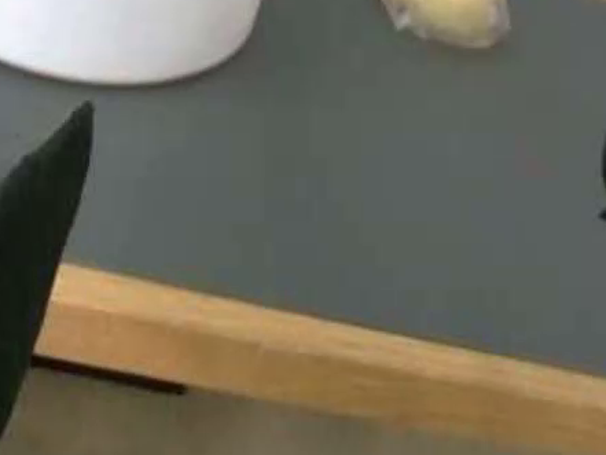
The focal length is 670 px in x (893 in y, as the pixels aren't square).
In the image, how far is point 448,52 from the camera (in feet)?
1.460

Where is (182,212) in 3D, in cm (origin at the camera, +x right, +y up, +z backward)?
(-5.0, 0.5, -27.8)

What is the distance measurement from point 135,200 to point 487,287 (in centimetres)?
15.3

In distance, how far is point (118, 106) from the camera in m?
0.313

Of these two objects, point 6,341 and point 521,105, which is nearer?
point 6,341

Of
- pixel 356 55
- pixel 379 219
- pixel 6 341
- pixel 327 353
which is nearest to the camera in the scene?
pixel 6 341

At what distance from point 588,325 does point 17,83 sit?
0.270 m

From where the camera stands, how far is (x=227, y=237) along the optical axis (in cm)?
27.5

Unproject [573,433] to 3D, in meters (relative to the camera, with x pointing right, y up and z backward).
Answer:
(0.111, -0.063, -0.280)

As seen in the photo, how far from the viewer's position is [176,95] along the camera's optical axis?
33.3 cm

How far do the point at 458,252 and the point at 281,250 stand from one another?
8.5cm

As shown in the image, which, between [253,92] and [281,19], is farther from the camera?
[281,19]

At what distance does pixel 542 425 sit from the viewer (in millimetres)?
277

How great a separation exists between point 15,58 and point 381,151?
0.180 meters

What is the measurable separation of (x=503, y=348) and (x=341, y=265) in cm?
7.0

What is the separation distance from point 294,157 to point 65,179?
0.210 meters

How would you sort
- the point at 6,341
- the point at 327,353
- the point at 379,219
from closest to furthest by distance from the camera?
the point at 6,341
the point at 327,353
the point at 379,219

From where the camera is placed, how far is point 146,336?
24.6 cm

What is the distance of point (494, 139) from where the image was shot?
0.382m

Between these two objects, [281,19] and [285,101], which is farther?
[281,19]

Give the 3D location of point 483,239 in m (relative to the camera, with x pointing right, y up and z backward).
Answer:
(0.085, -0.004, -0.316)

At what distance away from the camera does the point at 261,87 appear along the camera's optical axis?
1.172 feet

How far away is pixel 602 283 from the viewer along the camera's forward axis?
1.038 feet
